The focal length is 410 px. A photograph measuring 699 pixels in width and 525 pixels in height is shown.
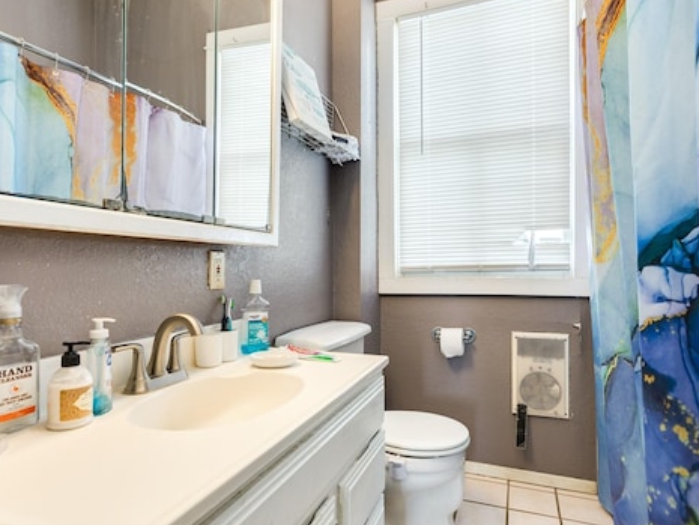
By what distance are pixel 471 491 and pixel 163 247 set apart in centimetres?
180

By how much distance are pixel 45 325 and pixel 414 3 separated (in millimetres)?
2273

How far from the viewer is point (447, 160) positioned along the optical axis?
7.12 feet

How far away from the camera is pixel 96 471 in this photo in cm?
55

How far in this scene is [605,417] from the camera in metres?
1.50

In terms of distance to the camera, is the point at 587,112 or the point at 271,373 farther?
the point at 587,112

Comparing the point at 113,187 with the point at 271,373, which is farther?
the point at 271,373

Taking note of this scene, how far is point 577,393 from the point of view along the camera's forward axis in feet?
6.26

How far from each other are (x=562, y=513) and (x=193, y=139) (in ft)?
6.88

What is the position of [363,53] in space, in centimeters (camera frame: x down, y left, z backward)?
(-105, -7, -205)

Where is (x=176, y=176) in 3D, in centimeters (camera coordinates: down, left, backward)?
(-23, 46, -109)

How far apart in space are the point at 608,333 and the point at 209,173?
1.33 meters

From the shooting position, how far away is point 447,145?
2168 mm

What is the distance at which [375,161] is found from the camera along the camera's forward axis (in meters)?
2.24

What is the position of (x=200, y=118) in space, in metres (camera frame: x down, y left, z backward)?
(-0.42, 0.43, -1.18)

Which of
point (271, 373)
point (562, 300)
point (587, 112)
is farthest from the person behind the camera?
point (562, 300)

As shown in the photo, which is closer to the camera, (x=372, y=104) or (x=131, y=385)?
(x=131, y=385)

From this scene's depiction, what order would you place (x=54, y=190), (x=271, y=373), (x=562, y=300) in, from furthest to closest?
(x=562, y=300) > (x=271, y=373) > (x=54, y=190)

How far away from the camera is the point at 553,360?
6.38 feet

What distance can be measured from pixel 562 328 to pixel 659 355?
1.22 metres

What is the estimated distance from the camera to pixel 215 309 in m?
1.25

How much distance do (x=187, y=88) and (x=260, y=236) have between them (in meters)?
0.48

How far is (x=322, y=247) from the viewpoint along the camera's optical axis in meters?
1.95
